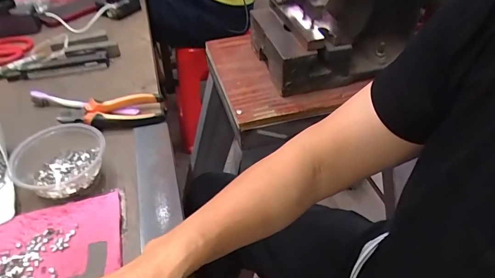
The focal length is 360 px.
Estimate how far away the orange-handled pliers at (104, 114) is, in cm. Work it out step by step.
Edge pixels: (57, 120), (164, 108)
Real size parallel to the image plane ≈ 16.6 cm
Apparent size = √((164 − 57)² + (120 − 108)²) = 108 px
Depth = focal length × real size ÷ apparent size = 360 × 16.6 ÷ 108 = 55.3 cm
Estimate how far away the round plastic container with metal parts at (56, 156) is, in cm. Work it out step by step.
Edge pixels: (8, 161), (102, 161)
Real size parallel to the image plane ≈ 11.8 cm
Apparent size = 102 − 8 = 94 px
Depth = focal length × real size ÷ apparent size = 360 × 11.8 ÷ 94 = 45.2 cm
